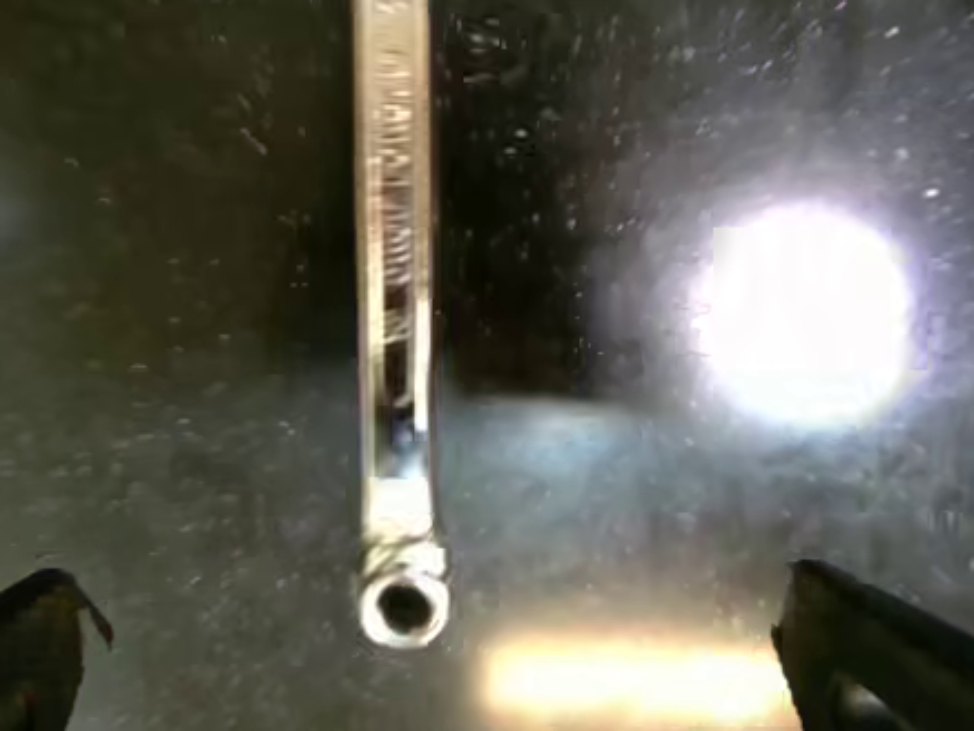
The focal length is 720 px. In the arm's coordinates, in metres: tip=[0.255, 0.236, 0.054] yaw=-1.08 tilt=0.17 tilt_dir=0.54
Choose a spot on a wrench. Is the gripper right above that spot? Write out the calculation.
Wrench: at (393, 255)
Where the gripper would land: (430, 472)
Error right in the image: about -0.006 m
Error up in the image: about 0.041 m
Image right, in the arm's axes = (cos(yaw), sin(yaw)) = (cos(-1.08), sin(-1.08)) = (0.471, -0.882)
Image up, in the arm's axes = (-sin(yaw), cos(yaw)) = (0.882, 0.471)
Move = error right * image right + error up * image up = -0.006 * (0.471, -0.882) + 0.041 * (0.882, 0.471) = (0.033, 0.025) m
Goal = tip + move = (0.255, 0.236) + (0.033, 0.025) = (0.288, 0.261) m
Distance to move = sqrt(0.033^2 + 0.025^2) = 0.041 m
Lined up (within 0.02 m)? 0.041 >= 0.02, so no
